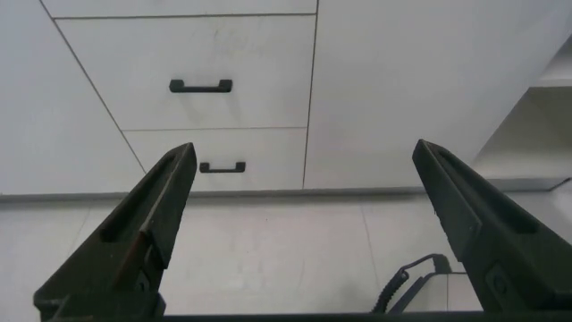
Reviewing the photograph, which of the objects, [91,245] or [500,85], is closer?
[91,245]

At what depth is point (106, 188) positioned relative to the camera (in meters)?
0.73

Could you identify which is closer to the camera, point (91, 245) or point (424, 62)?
point (91, 245)

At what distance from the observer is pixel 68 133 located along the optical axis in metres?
0.58

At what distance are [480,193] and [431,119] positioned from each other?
1.788 ft

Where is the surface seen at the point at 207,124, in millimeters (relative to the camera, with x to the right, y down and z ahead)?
(-150, -80, 574)

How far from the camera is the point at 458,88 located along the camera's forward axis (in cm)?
52.3

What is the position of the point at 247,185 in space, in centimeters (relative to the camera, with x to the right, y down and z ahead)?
(-9.4, 5.1, 73.9)

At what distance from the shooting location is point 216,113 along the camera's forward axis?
0.55 metres

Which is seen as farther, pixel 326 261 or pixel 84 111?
pixel 326 261

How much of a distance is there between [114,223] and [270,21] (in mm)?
405

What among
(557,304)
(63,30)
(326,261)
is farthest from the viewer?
(326,261)

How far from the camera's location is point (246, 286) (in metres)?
0.71

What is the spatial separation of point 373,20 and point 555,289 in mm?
437

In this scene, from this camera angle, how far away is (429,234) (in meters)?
0.80

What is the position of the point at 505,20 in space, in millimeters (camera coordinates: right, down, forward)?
(329, -216, 428)

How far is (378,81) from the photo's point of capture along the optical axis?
0.51 metres

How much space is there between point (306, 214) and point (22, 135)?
0.67 metres

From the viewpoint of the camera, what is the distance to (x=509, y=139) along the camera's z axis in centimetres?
85.9

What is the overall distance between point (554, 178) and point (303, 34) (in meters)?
0.85

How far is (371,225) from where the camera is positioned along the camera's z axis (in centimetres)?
81.4

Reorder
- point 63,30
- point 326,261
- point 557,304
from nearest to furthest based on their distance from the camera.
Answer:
point 557,304, point 63,30, point 326,261

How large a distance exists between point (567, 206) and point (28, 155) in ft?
4.52
